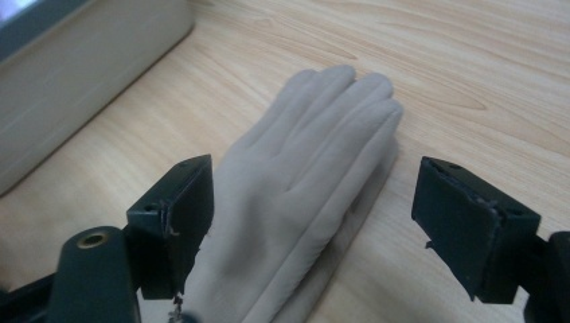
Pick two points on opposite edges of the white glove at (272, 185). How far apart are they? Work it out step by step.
Real size ≈ 7.7 cm
Endpoints: (225, 156), (338, 227)
Size in the image = √((338 - 225)² + (227 - 156)²) = 133 px
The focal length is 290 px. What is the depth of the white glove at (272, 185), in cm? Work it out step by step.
Distance from the camera = focal length · real size / size in the image = 290 · 7.7 / 133 = 16.8 cm
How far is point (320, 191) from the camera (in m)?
0.148
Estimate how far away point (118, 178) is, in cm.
21.5
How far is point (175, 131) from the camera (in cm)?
22.8
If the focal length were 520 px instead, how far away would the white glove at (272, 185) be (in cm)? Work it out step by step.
Distance from the camera = focal length · real size / size in the image = 520 · 7.7 / 133 = 30.1 cm
